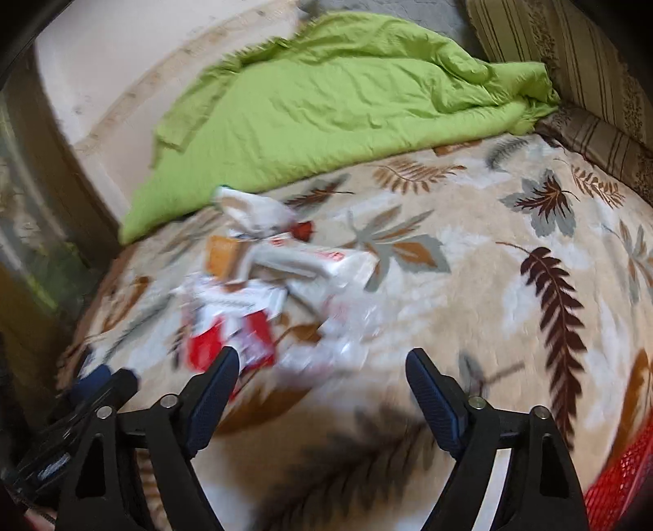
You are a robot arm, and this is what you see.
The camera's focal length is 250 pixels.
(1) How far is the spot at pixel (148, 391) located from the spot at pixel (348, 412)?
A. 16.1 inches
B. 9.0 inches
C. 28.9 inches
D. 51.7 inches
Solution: B
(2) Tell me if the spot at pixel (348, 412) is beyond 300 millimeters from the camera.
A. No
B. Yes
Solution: A
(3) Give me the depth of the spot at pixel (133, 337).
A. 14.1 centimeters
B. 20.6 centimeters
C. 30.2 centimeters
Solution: C
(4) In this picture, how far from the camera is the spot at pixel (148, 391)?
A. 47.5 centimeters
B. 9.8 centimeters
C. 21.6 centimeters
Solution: C
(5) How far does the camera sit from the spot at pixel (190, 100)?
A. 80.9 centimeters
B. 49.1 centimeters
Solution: B
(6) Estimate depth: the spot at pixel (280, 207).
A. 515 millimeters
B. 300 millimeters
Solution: B
